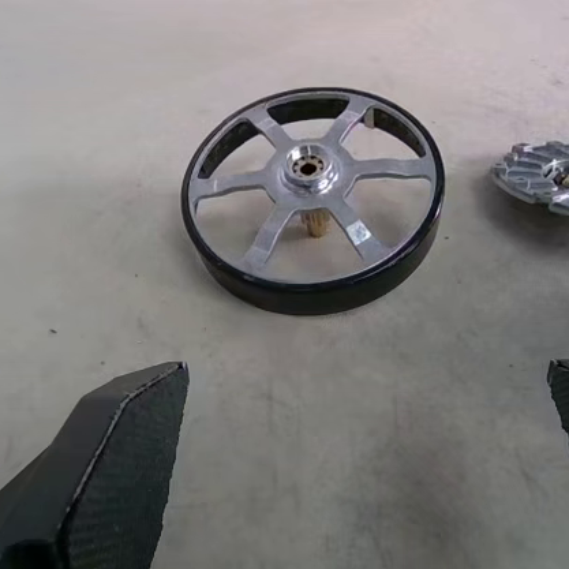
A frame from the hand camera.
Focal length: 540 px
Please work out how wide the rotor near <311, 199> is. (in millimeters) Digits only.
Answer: 74
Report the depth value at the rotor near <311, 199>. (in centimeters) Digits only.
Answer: 14.7
